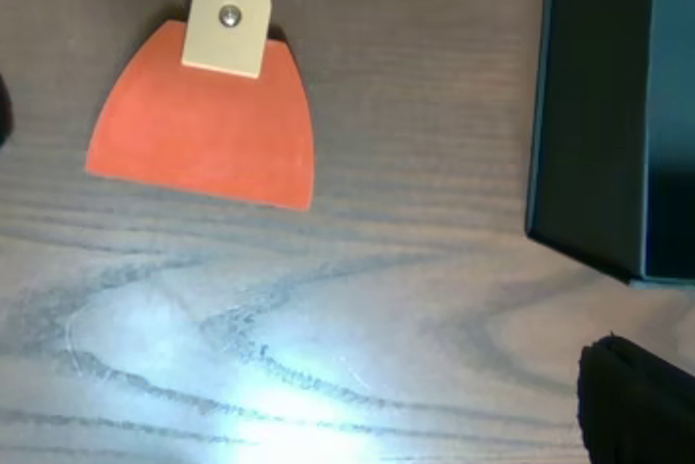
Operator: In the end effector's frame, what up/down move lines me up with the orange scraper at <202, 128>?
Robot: Down by 4 cm.
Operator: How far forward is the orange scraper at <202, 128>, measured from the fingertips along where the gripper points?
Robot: Approximately 18 cm.
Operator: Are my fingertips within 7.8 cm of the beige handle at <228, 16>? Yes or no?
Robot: No.
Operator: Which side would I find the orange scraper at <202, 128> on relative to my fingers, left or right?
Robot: Left.
